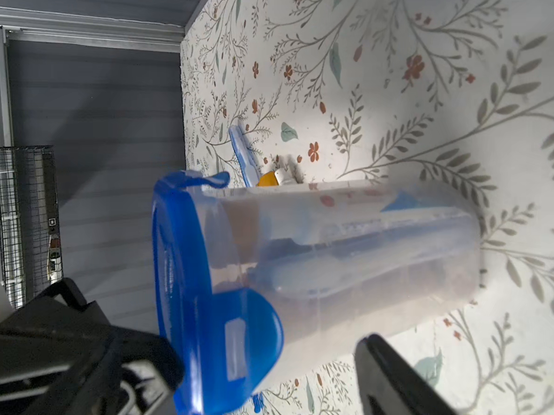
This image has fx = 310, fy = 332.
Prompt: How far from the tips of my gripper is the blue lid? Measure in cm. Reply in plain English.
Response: Distance from the fingertips to the blue lid: 1.1 cm.

